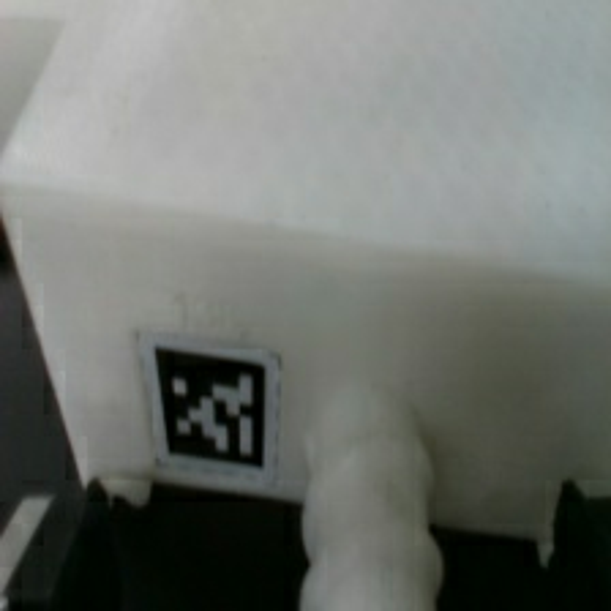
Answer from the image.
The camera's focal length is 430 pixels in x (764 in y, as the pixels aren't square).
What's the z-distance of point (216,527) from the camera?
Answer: approximately 10.3 cm
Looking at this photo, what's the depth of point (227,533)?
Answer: approximately 10.2 cm
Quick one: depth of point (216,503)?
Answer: approximately 10.4 cm
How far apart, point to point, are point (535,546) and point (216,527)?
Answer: approximately 8.0 cm
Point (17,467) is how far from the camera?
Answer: approximately 10.3 cm
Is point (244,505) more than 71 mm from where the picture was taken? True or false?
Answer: true
